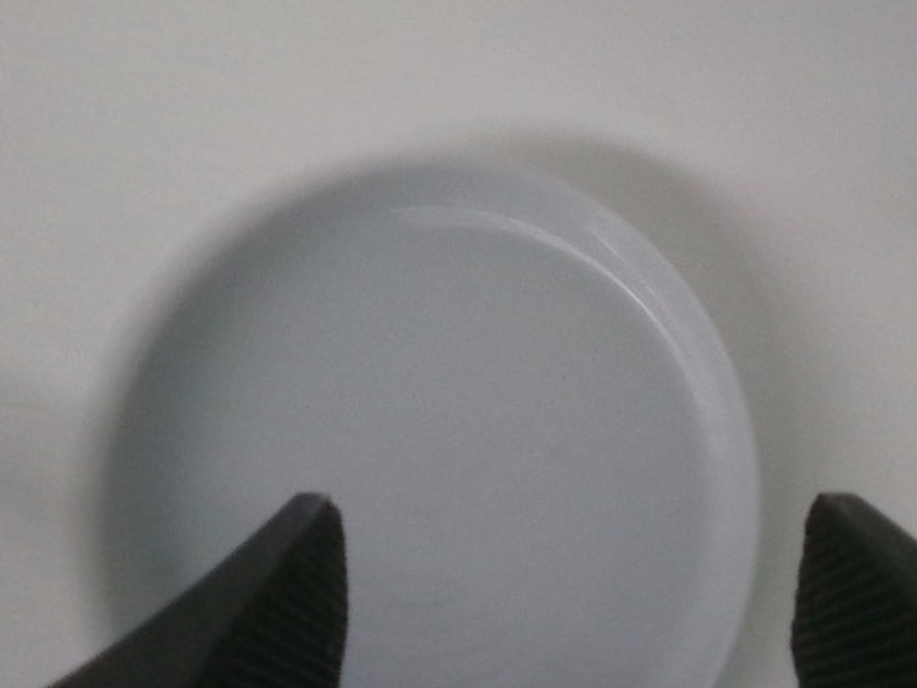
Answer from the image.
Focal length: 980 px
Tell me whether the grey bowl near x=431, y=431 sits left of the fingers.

yes

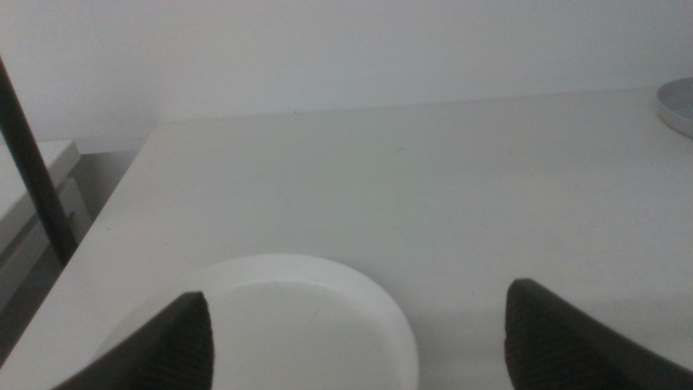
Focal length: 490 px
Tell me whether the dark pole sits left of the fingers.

yes

